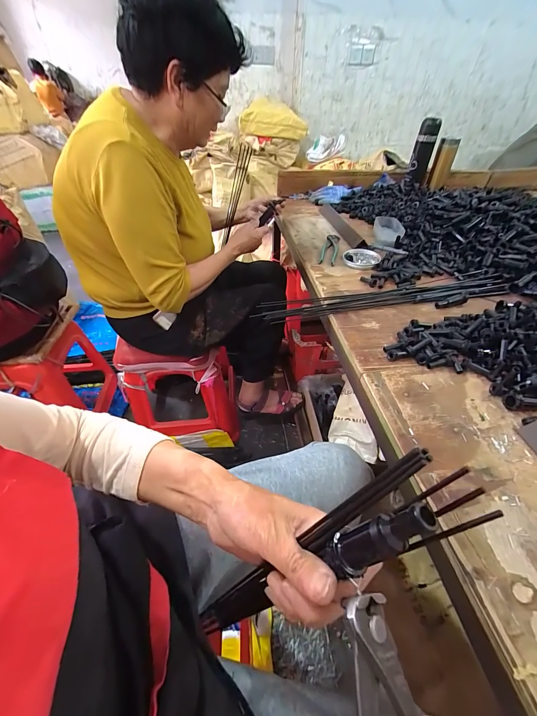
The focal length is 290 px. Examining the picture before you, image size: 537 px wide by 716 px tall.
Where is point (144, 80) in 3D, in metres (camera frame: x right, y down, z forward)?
(-0.235, -0.525, 0.555)

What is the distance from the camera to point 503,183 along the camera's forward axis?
3.595 feet

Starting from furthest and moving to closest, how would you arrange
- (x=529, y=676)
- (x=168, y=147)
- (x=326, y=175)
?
1. (x=326, y=175)
2. (x=168, y=147)
3. (x=529, y=676)

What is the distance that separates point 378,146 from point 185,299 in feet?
8.071

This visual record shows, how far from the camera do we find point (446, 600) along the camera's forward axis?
0.793 metres

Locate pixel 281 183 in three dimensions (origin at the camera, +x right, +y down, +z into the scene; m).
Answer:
(0.046, -0.626, 1.053)

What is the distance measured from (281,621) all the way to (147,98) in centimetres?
125.7

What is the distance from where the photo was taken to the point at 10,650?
147 millimetres

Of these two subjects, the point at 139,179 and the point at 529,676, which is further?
the point at 139,179

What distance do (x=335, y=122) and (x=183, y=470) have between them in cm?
266.6

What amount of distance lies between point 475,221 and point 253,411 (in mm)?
868

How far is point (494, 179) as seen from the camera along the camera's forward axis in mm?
1083

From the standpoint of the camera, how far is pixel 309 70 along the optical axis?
79.13 inches

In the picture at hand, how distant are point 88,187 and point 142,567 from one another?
64.8cm

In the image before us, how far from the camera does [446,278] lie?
0.645 m

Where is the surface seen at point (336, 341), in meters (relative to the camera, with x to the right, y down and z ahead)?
(0.126, -0.031, 0.541)

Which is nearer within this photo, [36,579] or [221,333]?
[36,579]

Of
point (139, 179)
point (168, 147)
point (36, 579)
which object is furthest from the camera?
point (168, 147)

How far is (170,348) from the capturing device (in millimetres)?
819

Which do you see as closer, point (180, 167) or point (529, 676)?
point (529, 676)

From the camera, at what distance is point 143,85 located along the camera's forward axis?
1.849 feet

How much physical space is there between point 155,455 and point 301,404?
2.762ft

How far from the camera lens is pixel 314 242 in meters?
0.806
